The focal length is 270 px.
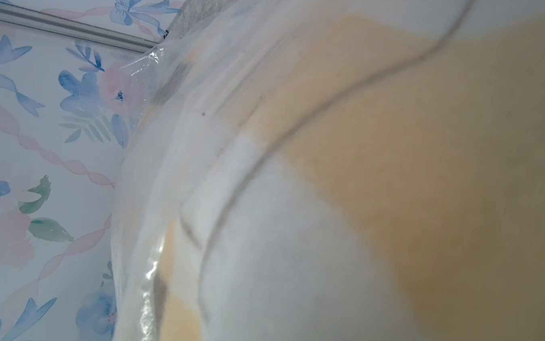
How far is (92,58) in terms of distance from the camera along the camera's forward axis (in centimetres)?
75.1

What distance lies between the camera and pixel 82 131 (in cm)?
71.6

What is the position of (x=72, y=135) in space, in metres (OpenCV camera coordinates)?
(-0.500, -0.081, 0.703)

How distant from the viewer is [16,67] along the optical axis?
25.74 inches

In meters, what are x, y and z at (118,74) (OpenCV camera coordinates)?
(-0.431, -0.248, 0.786)

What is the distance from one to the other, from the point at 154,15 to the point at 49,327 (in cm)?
72.6

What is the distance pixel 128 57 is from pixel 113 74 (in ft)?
0.222

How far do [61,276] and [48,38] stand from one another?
54.5cm

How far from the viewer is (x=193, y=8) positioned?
0.586 metres

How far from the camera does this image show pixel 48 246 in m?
0.647

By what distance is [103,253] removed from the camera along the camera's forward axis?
0.710 metres

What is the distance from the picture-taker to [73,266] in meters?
0.670

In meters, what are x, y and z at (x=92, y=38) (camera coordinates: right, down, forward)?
(-0.469, -0.321, 0.737)

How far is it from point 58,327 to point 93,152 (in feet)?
1.301

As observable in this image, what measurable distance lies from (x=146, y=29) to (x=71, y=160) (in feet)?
1.203

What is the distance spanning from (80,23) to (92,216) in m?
0.453

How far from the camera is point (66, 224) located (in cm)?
67.1

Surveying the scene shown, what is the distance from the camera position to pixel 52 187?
66.3 cm
